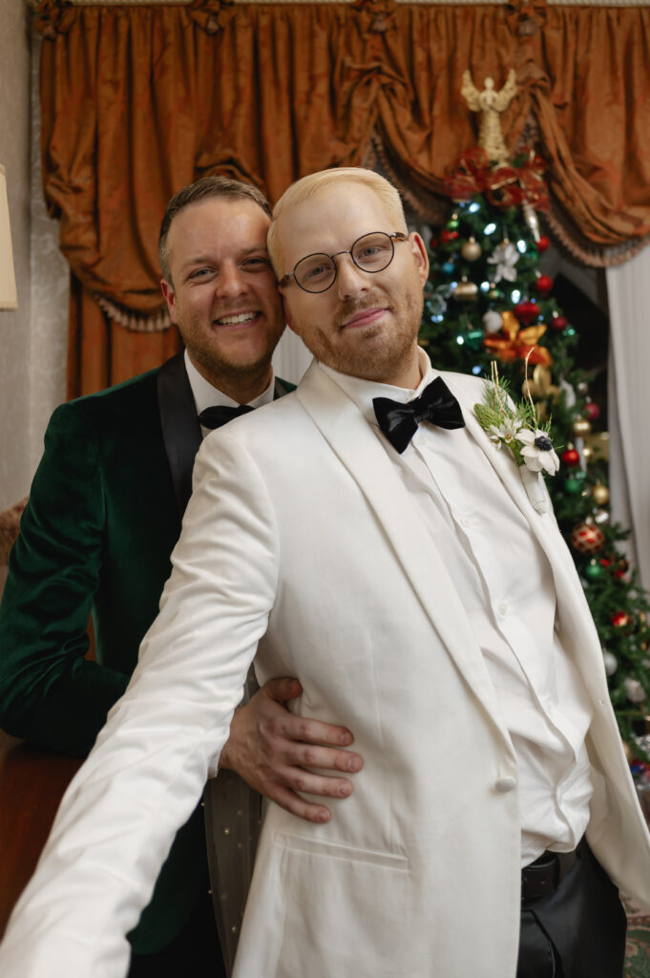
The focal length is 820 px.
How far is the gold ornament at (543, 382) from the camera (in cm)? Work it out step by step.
Endpoints: (522, 388), (559, 388)
Actual size ≈ 17.3 cm
Size in the image = 559 - 522 = 37 px
Distance = focal length * actual size / size in the image = 820 * 17.3 / 37 = 383.4 cm
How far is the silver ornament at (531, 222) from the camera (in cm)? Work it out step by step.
Endpoints: (526, 201), (538, 242)
Actual size ≈ 21.1 cm
Size in the image = sqrt((538 - 526)^2 + (242 - 201)^2) = 43 px
Distance = focal length * actual size / size in the image = 820 * 21.1 / 43 = 402.4 cm
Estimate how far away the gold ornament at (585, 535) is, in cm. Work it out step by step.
Endpoints: (587, 520), (587, 553)
Actual size ≈ 14.6 cm
Size in the image = 553 - 520 = 33 px
Distance = focal length * actual size / size in the image = 820 * 14.6 / 33 = 362.8 cm
